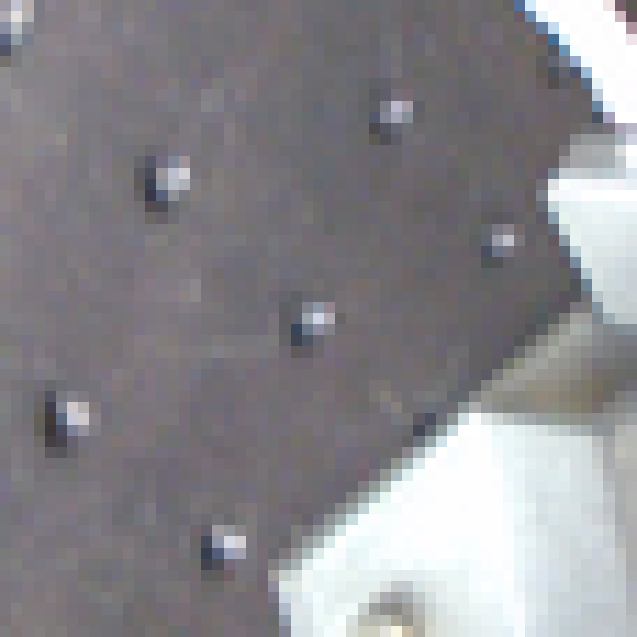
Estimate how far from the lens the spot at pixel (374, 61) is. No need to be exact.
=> 16 centimeters.
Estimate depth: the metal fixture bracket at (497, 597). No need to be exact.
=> 17 centimeters.
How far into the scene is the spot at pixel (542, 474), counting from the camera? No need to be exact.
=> 16 centimeters.
